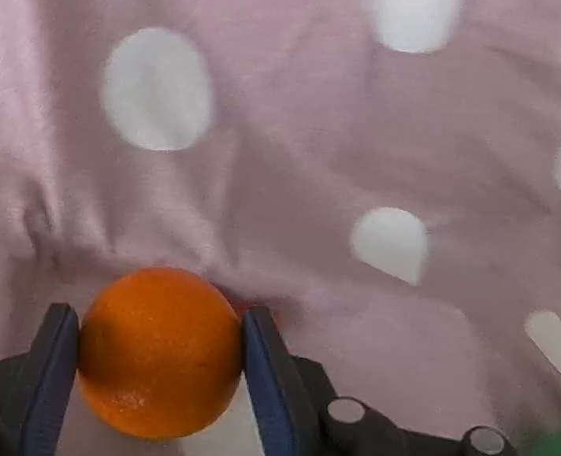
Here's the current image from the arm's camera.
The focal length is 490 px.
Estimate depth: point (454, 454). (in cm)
Around 7.7cm.

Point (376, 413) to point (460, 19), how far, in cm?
I'd say 24.3cm.

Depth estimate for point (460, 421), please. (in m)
Roughly 0.265m.

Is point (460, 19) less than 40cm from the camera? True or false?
true

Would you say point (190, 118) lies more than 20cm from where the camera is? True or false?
true

